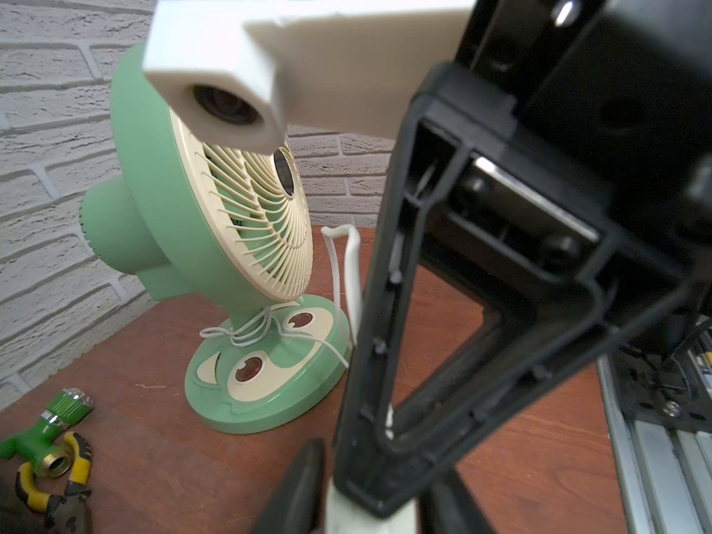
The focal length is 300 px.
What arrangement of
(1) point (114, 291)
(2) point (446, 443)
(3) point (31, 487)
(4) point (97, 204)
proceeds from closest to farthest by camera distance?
(2) point (446, 443) → (4) point (97, 204) → (3) point (31, 487) → (1) point (114, 291)

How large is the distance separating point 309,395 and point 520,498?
209 mm

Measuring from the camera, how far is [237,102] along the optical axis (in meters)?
0.08

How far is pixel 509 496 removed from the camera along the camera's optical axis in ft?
0.75

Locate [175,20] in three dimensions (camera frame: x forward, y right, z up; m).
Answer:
(0.073, -0.042, 0.054)

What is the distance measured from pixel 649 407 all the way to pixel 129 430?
53.0 cm

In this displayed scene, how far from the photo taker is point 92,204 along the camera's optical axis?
276 mm

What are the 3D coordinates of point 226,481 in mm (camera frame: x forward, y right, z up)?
(279, -118, -185)

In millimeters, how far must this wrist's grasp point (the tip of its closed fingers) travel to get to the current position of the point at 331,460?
217

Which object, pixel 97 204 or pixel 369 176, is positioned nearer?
pixel 97 204

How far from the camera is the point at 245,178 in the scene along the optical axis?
9.14 inches

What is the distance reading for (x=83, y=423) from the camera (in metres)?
0.37

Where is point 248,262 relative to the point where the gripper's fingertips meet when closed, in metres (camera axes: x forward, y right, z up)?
(0.136, -0.086, 0.055)

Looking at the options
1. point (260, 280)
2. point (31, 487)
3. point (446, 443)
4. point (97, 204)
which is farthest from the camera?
point (31, 487)

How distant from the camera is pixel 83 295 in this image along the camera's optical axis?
53.3 centimetres

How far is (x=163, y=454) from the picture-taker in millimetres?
314

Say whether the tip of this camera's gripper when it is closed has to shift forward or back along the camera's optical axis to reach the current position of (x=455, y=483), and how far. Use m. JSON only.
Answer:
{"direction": "back", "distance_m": 0.027}

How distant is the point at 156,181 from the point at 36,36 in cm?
50.1

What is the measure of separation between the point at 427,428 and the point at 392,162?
2.15 inches

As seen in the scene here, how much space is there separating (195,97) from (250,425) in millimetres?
306

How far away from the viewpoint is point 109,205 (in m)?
0.27

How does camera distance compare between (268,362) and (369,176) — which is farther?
(369,176)

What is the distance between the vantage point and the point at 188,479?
287 millimetres

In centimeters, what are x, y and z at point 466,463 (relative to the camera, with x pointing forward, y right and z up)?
(25.4, 9.7, -16.1)

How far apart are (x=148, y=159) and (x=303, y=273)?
0.17 m

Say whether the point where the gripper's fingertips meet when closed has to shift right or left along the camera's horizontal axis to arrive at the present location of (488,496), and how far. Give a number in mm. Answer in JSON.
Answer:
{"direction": "right", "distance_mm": 102}

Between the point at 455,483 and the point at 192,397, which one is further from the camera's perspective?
the point at 192,397
